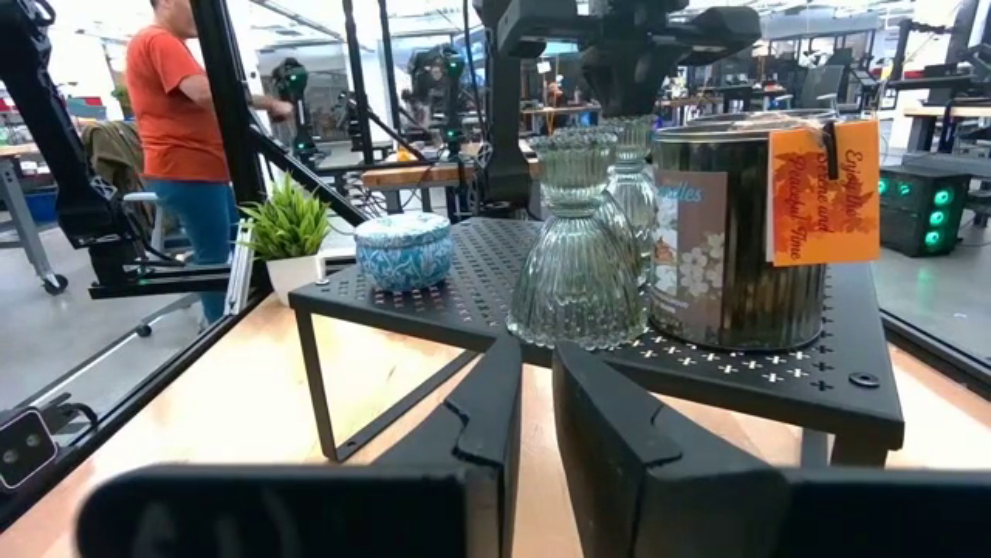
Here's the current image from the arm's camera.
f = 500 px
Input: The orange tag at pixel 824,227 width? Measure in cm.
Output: 3.8
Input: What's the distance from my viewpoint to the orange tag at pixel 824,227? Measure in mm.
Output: 183
